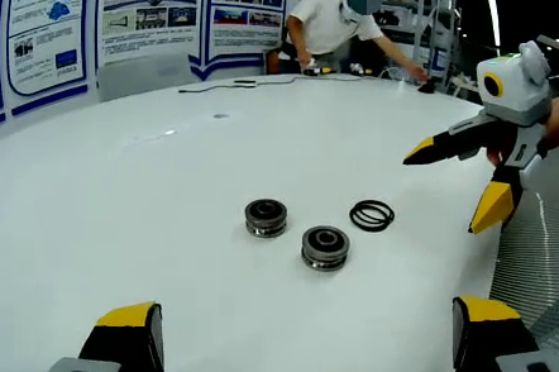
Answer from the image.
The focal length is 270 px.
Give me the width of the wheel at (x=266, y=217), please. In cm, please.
3.9 centimeters
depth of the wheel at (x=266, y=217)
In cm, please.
25.2 centimeters
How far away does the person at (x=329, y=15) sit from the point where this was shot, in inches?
53.9 inches
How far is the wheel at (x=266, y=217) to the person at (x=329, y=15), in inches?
60.0 inches
